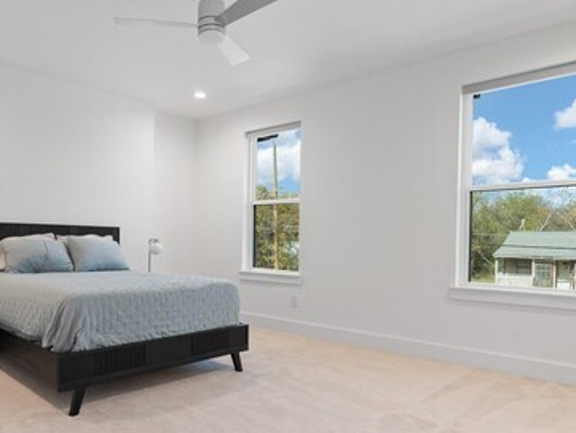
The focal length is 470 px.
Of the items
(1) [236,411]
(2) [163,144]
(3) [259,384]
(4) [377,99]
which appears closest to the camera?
(1) [236,411]

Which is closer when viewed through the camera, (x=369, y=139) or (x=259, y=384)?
(x=259, y=384)

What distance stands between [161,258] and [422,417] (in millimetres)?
3941

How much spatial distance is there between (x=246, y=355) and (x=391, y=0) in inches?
114

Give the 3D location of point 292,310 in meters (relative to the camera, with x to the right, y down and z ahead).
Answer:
(0.03, 1.04, 5.11)

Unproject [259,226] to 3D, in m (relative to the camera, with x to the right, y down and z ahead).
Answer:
(-0.38, 0.13, 5.69)

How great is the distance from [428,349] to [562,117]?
207 centimetres

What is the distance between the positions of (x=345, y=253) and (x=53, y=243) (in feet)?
9.09

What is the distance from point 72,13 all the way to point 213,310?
2339 millimetres

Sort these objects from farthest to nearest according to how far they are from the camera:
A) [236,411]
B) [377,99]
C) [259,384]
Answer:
1. [377,99]
2. [259,384]
3. [236,411]

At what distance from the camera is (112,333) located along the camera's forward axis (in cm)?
269

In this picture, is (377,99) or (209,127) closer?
(377,99)

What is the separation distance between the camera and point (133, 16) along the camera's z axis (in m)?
3.27

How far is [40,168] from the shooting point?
4389mm

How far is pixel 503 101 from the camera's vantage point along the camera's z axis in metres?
4.09

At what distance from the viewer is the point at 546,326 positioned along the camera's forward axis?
3.68 m

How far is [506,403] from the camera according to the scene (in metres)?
3.07

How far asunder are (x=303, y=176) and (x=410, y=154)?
1203 mm

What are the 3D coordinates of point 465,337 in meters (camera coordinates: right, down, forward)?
(1.43, 1.01, 4.01)

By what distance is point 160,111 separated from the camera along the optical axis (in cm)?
579

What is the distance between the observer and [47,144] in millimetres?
4446

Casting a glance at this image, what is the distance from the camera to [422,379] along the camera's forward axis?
11.5 feet

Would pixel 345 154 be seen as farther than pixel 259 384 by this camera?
Yes
